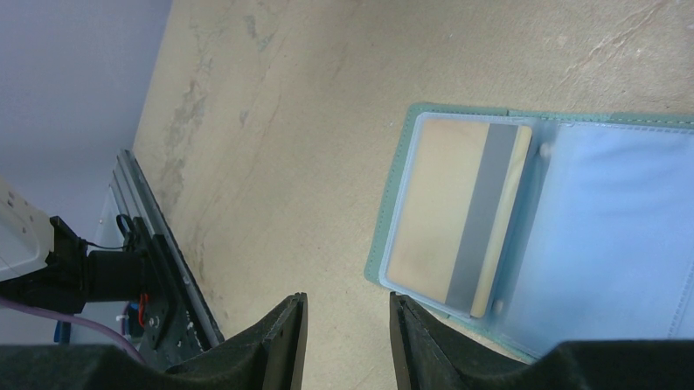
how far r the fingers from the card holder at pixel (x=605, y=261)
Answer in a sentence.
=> From the end effector fingertips to the card holder at pixel (x=605, y=261) it is 3.8 in.
